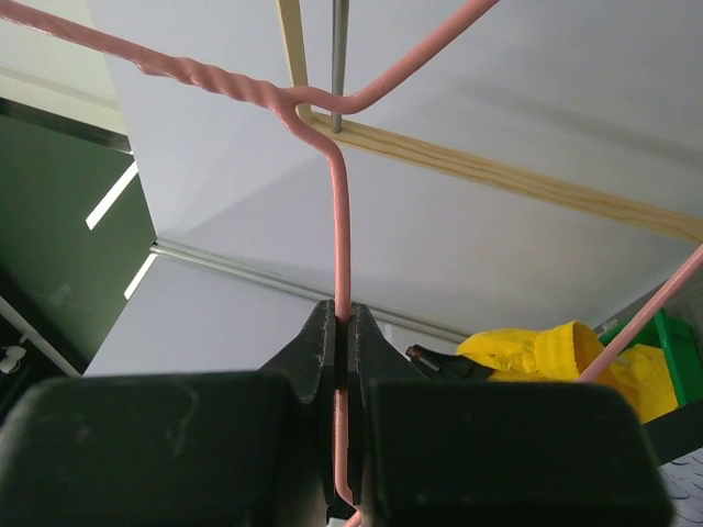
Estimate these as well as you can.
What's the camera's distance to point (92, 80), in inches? about 29.6 inches
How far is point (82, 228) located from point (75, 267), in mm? about 298 millimetres
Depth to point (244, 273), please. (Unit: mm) about 956 millimetres
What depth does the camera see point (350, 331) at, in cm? about 11.9 centimetres
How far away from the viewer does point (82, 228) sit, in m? about 1.442 metres
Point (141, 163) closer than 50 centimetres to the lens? no
